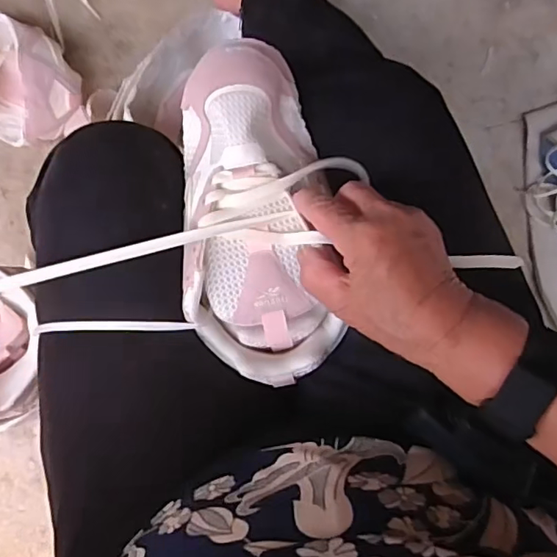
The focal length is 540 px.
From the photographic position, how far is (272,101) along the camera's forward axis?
371mm

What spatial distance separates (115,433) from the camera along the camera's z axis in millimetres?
352

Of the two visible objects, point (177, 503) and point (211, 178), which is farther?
point (211, 178)

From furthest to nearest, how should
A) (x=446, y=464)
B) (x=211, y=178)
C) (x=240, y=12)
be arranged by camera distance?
(x=240, y=12) > (x=211, y=178) > (x=446, y=464)

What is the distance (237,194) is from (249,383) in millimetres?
129

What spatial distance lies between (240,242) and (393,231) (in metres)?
0.109

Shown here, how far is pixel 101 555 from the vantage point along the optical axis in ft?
1.079

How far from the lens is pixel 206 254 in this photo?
36.0 cm

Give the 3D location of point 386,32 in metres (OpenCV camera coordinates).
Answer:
(0.145, -0.331, 0.732)

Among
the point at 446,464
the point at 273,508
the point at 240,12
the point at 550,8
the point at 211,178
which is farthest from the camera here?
the point at 550,8

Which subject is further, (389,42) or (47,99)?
(389,42)

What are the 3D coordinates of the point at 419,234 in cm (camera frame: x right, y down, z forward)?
(7.8, -2.4, 30.3)

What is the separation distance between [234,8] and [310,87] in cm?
26.7

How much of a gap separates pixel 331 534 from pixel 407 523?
3.9cm

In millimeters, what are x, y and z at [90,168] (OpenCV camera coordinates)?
(-129, -75, 372)

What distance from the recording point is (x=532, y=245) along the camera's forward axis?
73.9 cm

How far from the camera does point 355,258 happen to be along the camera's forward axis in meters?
0.296

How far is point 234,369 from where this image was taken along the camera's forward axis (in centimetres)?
37.6

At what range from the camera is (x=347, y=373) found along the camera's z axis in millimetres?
377

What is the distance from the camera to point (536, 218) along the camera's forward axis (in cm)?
72.9

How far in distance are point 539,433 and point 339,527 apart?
0.112 meters

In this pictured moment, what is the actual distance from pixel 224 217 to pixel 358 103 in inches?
6.00

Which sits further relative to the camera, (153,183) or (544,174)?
(544,174)
